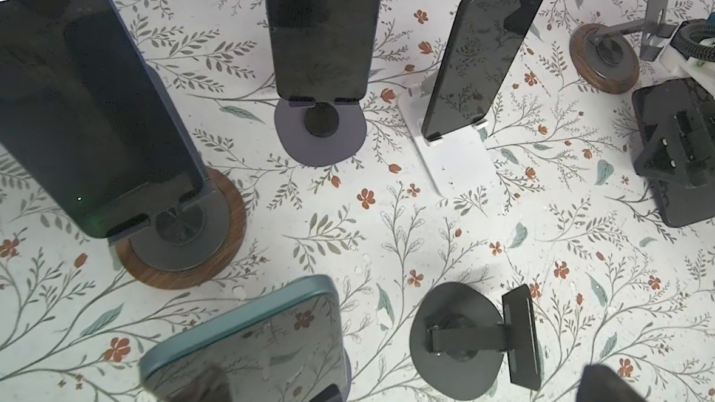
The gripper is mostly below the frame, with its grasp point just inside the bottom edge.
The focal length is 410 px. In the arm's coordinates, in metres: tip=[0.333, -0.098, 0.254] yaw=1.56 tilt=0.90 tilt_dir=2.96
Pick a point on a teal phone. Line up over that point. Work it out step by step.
Teal phone: pixel (254, 358)
Where the gripper would land: (348, 367)
Offset right in the image: about -0.045 m
Offset up in the image: about 0.007 m
Image right, in the arm's axes = (cos(yaw), sin(yaw)) = (cos(1.56), sin(1.56)) = (0.011, 1.000)
Image up, in the arm's axes = (-sin(yaw), cos(yaw)) = (-1.000, 0.011)
Move = offset right * image right + offset up * image up = -0.045 * (0.011, 1.000) + 0.007 * (-1.000, 0.011) = (-0.007, -0.045) m
Goal = tip + move = (0.333, -0.098) + (-0.007, -0.045) = (0.326, -0.143) m
Length of the move = sqrt((-0.007)^2 + (-0.045)^2) = 0.046 m
Lined up already (within 0.02 m)? 0.046 >= 0.02, so no
